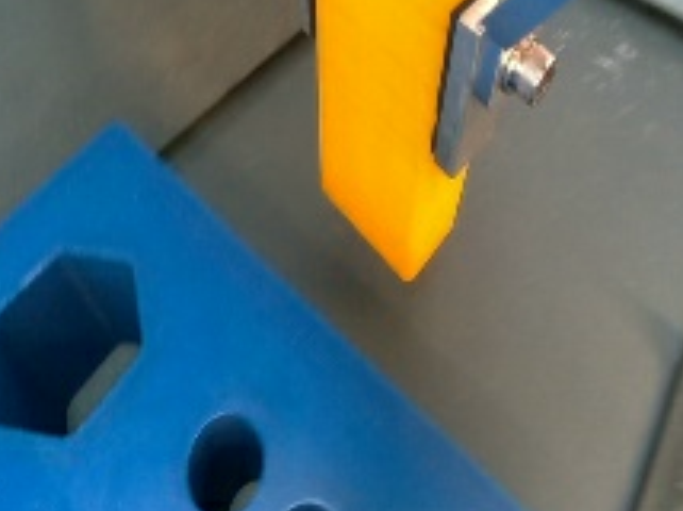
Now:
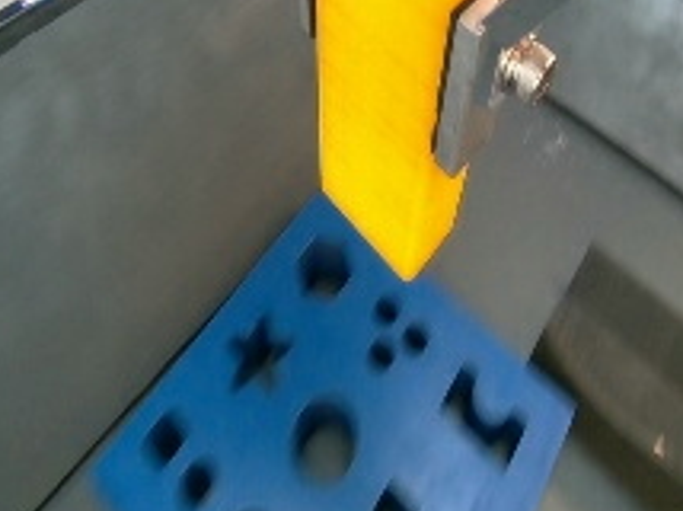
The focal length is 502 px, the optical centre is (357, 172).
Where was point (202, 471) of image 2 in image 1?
out of view
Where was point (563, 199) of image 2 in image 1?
[646, 152]
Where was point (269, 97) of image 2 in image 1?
out of view
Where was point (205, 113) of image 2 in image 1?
out of view
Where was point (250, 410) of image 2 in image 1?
out of view
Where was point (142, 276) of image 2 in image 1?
out of view
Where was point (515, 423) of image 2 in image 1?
out of view
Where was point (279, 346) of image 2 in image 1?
out of view
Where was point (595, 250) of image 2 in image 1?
out of view
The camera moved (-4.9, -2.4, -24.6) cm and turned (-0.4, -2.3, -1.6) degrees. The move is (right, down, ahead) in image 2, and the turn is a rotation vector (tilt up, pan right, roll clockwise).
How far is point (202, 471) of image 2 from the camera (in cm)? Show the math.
Match in image 1: out of view, so can't triangulate
Depth ~ 32.7 cm
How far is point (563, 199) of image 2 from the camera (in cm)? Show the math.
Match in image 1: (646, 152)
Lens distortion: small
With the camera's turn undone = (646, 152) rotated by (0.4, 2.3, 1.6) degrees = (674, 157)
Disparity in x = 674 - 563 = 111 px
Pixels from centre = 674 - 357 = 317 px
Depth = (focal length * move right - pixels from centre * move ahead) / disparity = (502 * (-4.9) - 317 * (-24.6)) / 111 = (-2459.8 - (-7798.2)) / 111 = 5338.4 / 111 = 48.1 cm
